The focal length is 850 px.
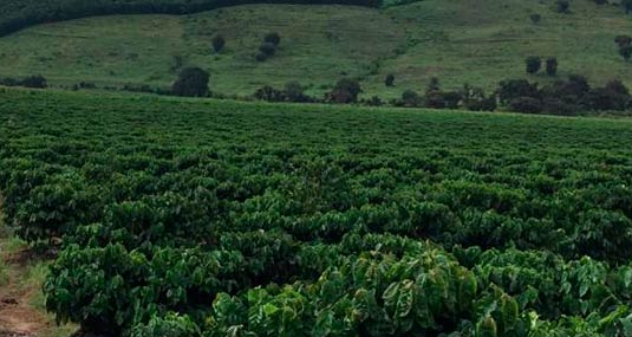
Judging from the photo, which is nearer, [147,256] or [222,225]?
[147,256]

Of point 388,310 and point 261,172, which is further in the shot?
point 261,172

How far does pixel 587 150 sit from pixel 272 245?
3224 cm

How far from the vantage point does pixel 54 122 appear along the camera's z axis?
159ft

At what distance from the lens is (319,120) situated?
64.3m

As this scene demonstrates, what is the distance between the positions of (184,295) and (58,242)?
9.47m

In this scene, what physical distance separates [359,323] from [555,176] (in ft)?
74.0

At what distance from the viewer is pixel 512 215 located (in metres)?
18.4

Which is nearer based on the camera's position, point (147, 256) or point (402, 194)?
point (147, 256)

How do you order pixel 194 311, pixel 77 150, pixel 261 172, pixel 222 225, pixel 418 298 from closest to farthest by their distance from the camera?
pixel 418 298 → pixel 194 311 → pixel 222 225 → pixel 261 172 → pixel 77 150

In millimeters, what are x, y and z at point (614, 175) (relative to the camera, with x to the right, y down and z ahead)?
(9576, 222, 27192)

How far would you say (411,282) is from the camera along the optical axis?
6377mm

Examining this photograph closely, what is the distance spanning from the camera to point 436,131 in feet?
185

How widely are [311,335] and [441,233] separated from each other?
10839 mm

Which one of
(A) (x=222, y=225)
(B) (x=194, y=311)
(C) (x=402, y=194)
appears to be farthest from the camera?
(C) (x=402, y=194)

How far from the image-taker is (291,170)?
89.0 ft

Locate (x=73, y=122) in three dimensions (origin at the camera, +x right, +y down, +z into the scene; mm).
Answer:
(-13775, -2633, 48396)

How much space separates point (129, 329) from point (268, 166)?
52.9 feet

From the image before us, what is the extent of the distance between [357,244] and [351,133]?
38.8 metres

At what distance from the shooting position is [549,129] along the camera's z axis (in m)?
64.3

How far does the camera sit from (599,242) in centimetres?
1709

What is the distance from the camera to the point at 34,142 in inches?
1269

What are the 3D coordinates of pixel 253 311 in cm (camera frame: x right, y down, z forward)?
(-50, 114, 684)
